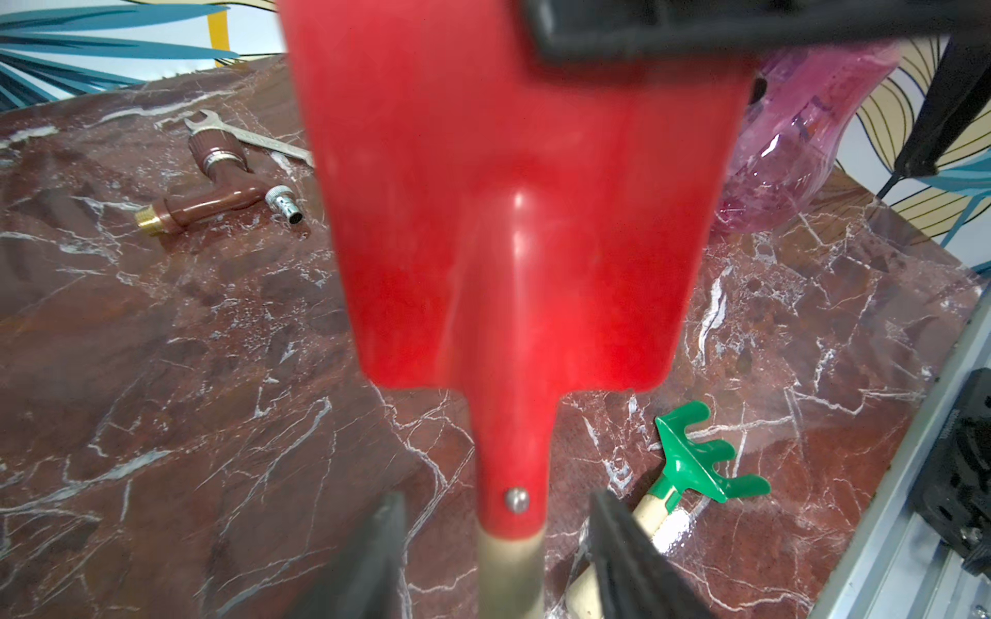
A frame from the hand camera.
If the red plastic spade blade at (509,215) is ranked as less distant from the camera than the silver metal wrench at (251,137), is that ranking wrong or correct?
Correct
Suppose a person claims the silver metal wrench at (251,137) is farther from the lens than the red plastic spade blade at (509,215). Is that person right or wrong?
Right
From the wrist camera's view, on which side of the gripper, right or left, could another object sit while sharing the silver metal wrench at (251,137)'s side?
Left
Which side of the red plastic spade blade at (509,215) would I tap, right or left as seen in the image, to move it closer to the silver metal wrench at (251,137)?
Right
